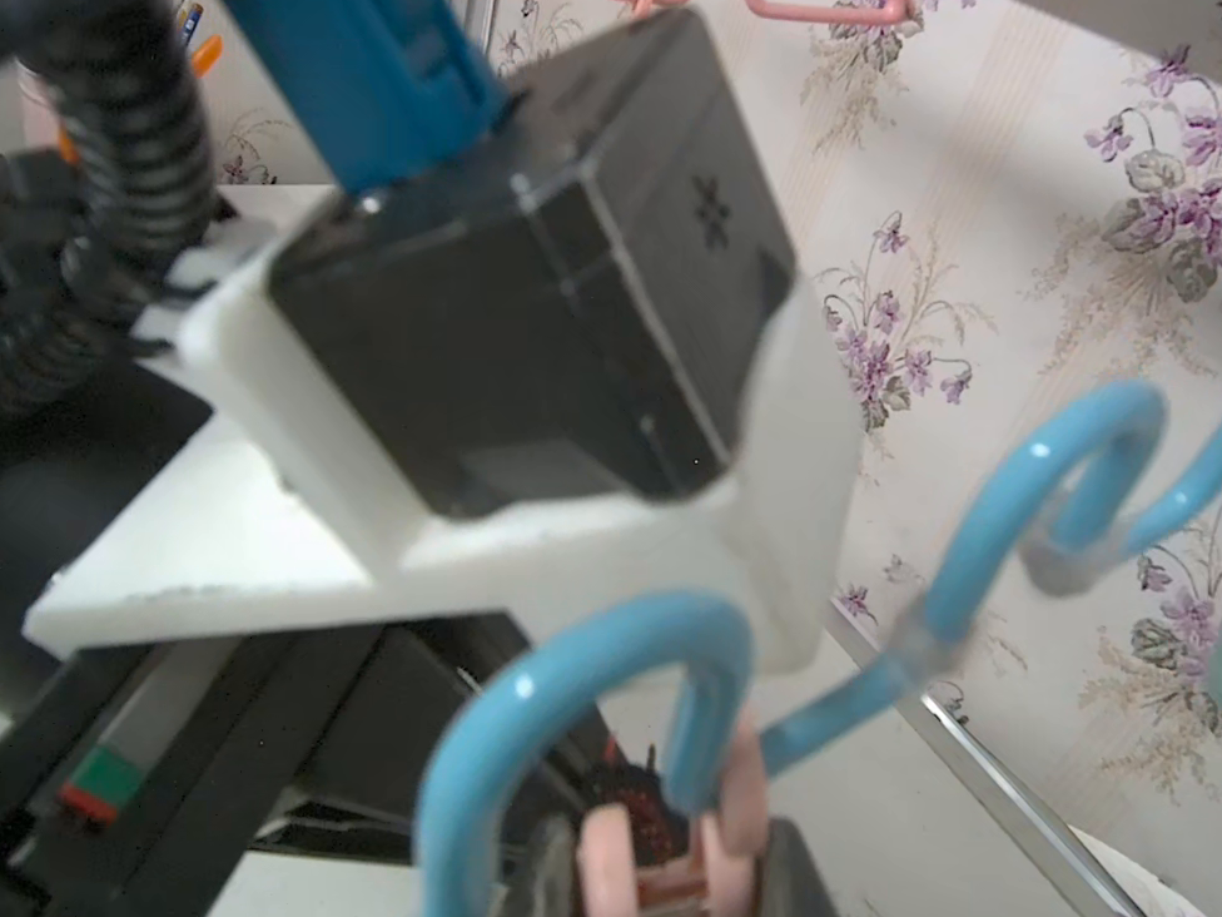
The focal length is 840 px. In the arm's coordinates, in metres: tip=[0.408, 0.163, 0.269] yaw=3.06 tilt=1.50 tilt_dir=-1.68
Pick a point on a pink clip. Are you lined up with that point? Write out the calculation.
Pink clip: pixel (664, 900)
Where the gripper would land if it went straight down: (661, 866)
Error right in the image ~ -0.003 m
Error up in the image ~ -0.009 m
Image right, in the arm's axes = (cos(yaw), sin(yaw)) = (cos(3.06), sin(3.06)) = (-0.997, 0.082)
Image up, in the arm's axes = (-sin(yaw), cos(yaw)) = (-0.082, -0.997)
Move = error right * image right + error up * image up = -0.003 * (-0.997, 0.082) + (-0.009) * (-0.082, -0.997) = (0.004, 0.009) m
Goal = tip + move = (0.408, 0.163) + (0.004, 0.009) = (0.412, 0.172) m
Length of the move = sqrt(0.004**2 + 0.009**2) = 0.010 m
Lined up (within 0.02 m)? 0.010 < 0.02, so yes
